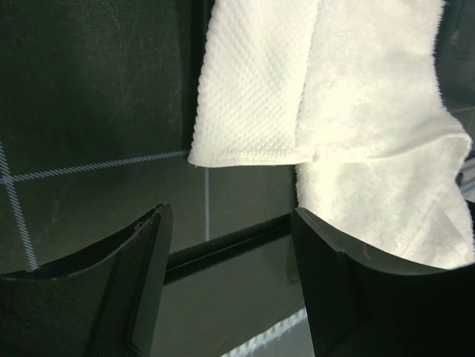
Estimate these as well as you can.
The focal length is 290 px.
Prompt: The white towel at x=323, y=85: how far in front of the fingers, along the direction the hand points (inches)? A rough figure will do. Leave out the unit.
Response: 4

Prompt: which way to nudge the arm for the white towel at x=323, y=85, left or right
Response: right

